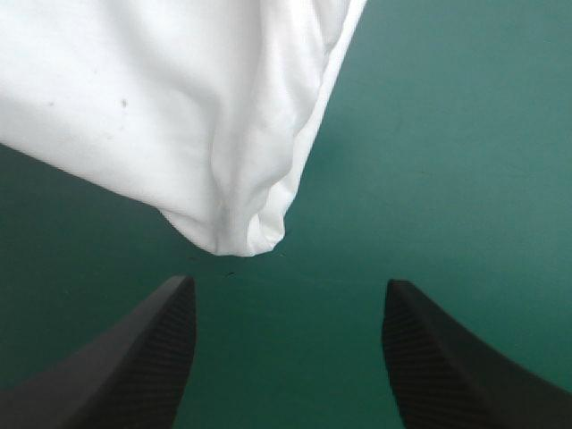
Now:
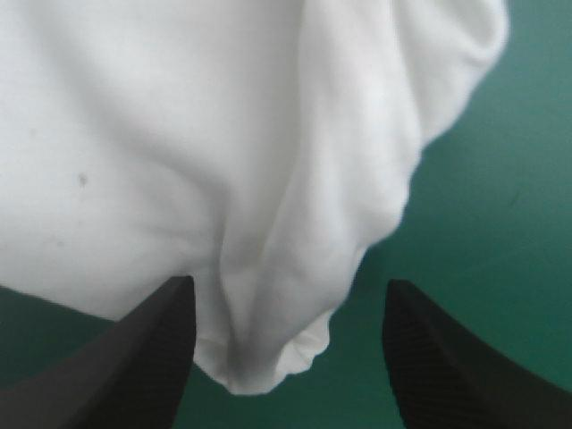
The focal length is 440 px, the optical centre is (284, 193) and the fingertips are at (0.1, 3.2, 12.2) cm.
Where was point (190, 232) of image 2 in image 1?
[193, 140]
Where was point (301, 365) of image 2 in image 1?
[265, 244]
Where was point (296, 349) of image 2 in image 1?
[261, 225]
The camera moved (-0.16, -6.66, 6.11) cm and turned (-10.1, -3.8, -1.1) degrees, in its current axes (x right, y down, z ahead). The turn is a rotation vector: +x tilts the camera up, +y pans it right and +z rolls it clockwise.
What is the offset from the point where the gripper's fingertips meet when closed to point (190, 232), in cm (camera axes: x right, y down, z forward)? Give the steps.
In image 1: (193, 140)
Lens distortion: small
With the camera's turn undone = (193, 140) rotated by (10.1, 3.8, 1.1) degrees = (222, 58)
Shift in y = 58 - 232 = -174 px
Pixels from centre = 58 - 193 = -135 px
Depth = (focal length · move down - pixels from centre · move ahead) / shift = (440 · (-6.66) - (-135) · 6.11) / (-174) = (-2930.4 - (-824.85)) / (-174) = -2105.55 / (-174) = 12.1 cm
Right of the camera = (x - centre x) · depth / focal length = (190 - 284) · 12.1 / 440 = -2.6 cm
Down from the camera = (y - centre y) · depth / focal length = (232 - 193) · 12.1 / 440 = 1.1 cm
From the fingertips = (right, down, depth) - fingertips = (-2.6, 1.1, 12.1) - (0.1, 3.2, 12.2) = (-2.7, -2.1, -0.1) cm
Between the fingers? no
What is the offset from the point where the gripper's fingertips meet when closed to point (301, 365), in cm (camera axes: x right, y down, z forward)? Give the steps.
In image 1: (265, 244)
Lens distortion: small
With the camera's turn undone = (265, 244) rotated by (10.1, 3.8, 1.1) degrees = (294, 166)
Shift in y = 166 - 365 = -199 px
Pixels from centre = 166 - 193 = -27 px
Depth = (focal length · move down - pixels from centre · move ahead) / shift = (440 · (-6.66) - (-27) · 6.11) / (-199) = (-2930.4 - (-164.97)) / (-199) = -2765.43 / (-199) = 13.9 cm
Right of the camera = (x - centre x) · depth / focal length = (301 - 284) · 13.9 / 440 = 0.5 cm
Down from the camera = (y - centre y) · depth / focal length = (365 - 193) · 13.9 / 440 = 5.4 cm
From the fingertips = (right, down, depth) - fingertips = (0.5, 5.4, 13.9) - (0.1, 3.2, 12.2) = (0.4, 2.2, 1.7) cm
Between the fingers? no
